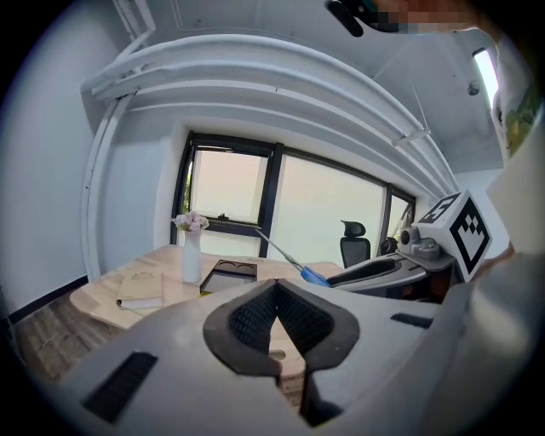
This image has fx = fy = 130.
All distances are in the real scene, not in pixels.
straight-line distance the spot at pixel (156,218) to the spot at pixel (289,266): 1.1 metres
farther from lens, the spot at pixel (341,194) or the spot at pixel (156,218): the spot at pixel (341,194)
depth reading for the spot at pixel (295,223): 1.4 metres
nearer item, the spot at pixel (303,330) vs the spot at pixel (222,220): the spot at pixel (303,330)
